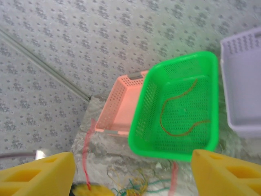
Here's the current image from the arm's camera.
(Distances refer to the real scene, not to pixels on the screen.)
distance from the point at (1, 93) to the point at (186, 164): 804mm
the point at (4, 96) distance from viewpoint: 709mm
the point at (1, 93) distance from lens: 701mm
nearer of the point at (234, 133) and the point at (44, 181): the point at (44, 181)
